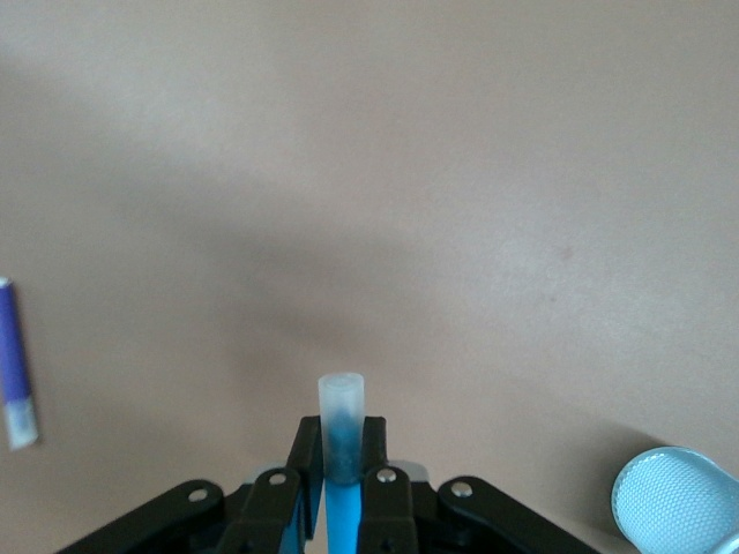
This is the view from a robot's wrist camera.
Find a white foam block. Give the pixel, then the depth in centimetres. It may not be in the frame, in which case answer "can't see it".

can't see it

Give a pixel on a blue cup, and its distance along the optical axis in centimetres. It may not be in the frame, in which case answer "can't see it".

column 680, row 500, 30 cm

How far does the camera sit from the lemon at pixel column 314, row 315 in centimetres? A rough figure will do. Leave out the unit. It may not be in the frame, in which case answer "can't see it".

can't see it

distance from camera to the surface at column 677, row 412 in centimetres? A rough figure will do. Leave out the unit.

31

